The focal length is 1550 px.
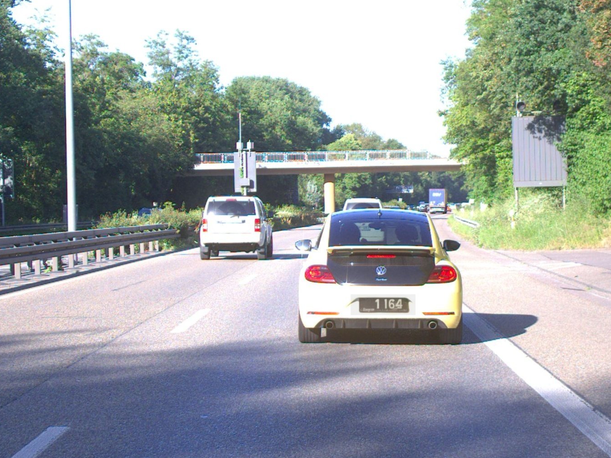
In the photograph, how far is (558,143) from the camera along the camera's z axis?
200 feet

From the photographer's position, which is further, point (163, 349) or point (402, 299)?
point (163, 349)

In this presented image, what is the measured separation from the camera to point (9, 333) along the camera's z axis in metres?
18.7

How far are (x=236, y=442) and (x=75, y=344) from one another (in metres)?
7.40

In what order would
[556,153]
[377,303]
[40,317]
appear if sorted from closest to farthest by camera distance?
[377,303] < [40,317] < [556,153]

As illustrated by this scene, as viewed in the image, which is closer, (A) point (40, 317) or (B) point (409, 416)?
(B) point (409, 416)

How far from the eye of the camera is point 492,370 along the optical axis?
48.4 ft

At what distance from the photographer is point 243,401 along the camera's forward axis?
12.5 meters

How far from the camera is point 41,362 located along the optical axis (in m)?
15.2

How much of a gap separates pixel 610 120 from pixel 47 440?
136ft

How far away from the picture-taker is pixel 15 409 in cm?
1176

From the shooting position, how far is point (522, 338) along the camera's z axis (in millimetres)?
18495

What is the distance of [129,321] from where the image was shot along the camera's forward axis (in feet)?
66.9

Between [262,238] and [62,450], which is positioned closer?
[62,450]

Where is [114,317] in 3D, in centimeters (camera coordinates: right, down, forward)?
(-262, 122, 2141)

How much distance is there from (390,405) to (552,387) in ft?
6.26

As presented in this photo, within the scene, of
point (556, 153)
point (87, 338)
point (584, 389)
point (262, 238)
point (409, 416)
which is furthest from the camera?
point (556, 153)

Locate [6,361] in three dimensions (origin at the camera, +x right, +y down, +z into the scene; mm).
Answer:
(-2976, 1307, 15445)

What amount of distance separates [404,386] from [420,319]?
70.2 inches

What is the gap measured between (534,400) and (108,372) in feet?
13.5

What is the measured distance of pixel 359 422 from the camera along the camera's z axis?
1111 centimetres

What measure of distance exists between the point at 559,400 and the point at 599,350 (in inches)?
178

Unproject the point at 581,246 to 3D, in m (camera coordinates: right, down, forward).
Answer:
(8.23, 0.53, 46.34)
